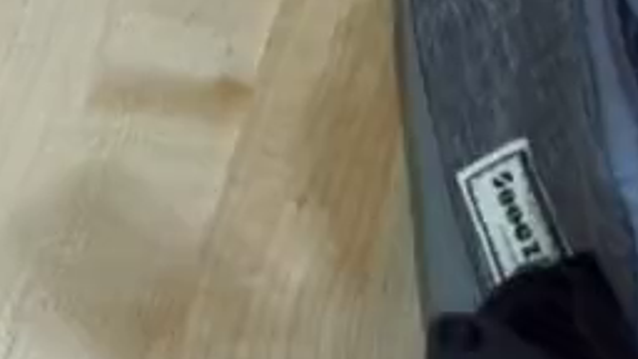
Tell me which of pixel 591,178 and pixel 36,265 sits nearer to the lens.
Pixel 591,178.
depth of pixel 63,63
Around 11.2 inches.
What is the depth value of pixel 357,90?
Around 11.1 inches.
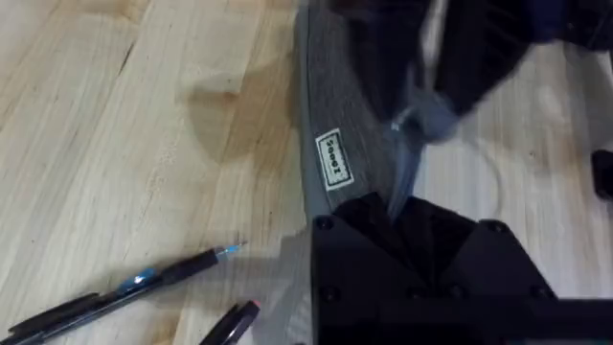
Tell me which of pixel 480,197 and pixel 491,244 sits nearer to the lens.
Pixel 491,244.
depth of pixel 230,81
Around 11.0 inches.
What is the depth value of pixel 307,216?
Around 9.8 inches.
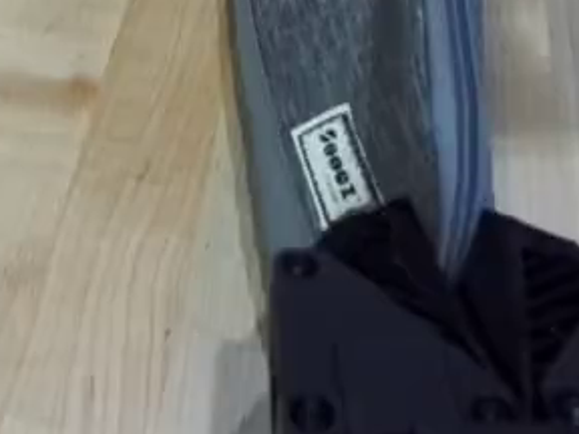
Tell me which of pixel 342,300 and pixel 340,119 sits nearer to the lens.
Pixel 342,300.
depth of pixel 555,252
Around 6.9 inches.
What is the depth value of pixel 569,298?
Around 6.5 inches.
